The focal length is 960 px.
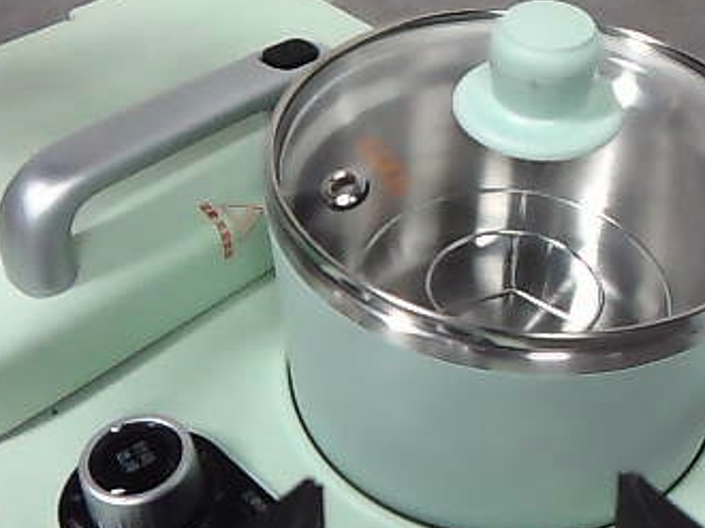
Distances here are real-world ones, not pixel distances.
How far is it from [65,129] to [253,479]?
167mm

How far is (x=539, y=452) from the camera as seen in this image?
10.10 inches

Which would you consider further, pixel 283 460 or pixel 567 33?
pixel 283 460

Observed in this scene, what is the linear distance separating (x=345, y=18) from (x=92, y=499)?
0.26m

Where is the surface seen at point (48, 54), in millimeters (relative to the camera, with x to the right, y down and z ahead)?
(-130, -90, 438)

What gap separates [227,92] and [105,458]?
0.13 meters

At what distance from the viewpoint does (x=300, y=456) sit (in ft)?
1.03

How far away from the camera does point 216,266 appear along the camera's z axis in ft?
1.16

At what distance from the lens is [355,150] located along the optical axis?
1.078 ft

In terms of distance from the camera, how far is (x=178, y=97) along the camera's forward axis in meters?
0.34

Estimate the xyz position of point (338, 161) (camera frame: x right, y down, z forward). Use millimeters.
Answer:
(-4, -34, 324)

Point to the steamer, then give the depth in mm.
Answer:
[537,261], 309 mm

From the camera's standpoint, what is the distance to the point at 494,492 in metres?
0.27

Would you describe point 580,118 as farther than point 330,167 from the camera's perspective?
No

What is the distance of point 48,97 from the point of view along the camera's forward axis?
0.41 metres

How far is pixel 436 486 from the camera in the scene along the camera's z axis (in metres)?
0.28

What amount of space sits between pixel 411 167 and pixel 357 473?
0.348 feet

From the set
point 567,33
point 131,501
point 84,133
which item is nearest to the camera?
point 567,33
